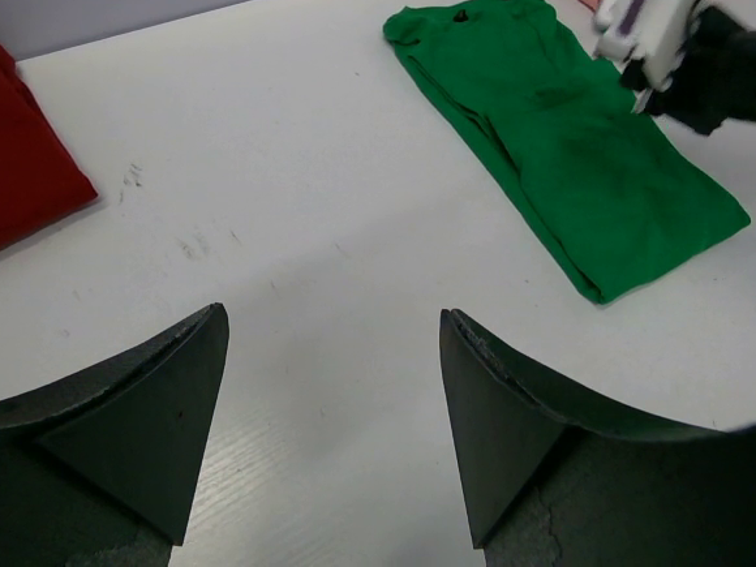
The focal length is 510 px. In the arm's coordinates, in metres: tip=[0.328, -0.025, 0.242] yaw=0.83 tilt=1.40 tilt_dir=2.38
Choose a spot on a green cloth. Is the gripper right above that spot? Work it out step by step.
Green cloth: at (621, 209)
Spot straight below the gripper: (307, 449)
Error right in the picture ≈ 0.277 m
Error up in the picture ≈ 0.218 m
Picture right, in the arm's axes = (cos(yaw), sin(yaw)) = (cos(0.83), sin(0.83)) = (0.675, 0.738)
Picture up, in the arm's axes = (-sin(yaw), cos(yaw)) = (-0.738, 0.675)
Move = error right × picture right + error up × picture up = 0.277 × (0.675, 0.738) + 0.218 × (-0.738, 0.675) = (0.026, 0.352) m
Goal = tip + move = (0.328, -0.025) + (0.026, 0.352) = (0.354, 0.327) m
Distance to move = √(0.026² + 0.352²) = 0.353 m
Lined up (within 0.02 m)? 0.353 ≥ 0.02, so no
